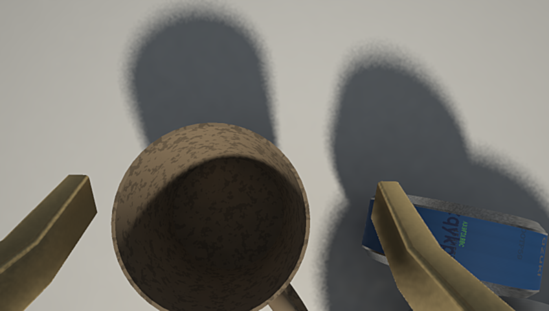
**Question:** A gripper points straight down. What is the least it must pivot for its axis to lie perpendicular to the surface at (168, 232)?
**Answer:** 83°

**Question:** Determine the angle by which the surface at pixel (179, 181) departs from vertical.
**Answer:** 8°

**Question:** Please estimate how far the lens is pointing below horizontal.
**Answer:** 84°

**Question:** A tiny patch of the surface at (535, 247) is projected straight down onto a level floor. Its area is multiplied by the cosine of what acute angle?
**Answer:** 29°

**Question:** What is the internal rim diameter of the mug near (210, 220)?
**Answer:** 9 centimeters

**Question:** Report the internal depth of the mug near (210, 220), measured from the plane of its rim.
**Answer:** 7 centimeters

